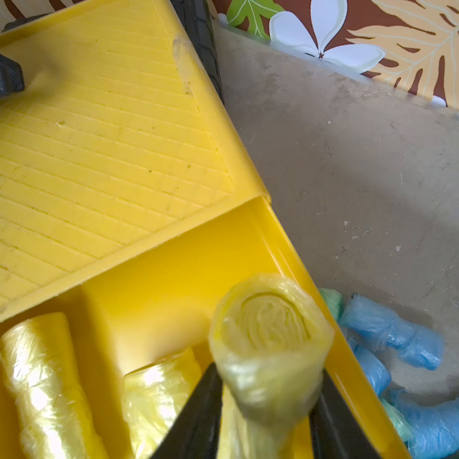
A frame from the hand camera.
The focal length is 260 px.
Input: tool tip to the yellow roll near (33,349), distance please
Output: 14 cm
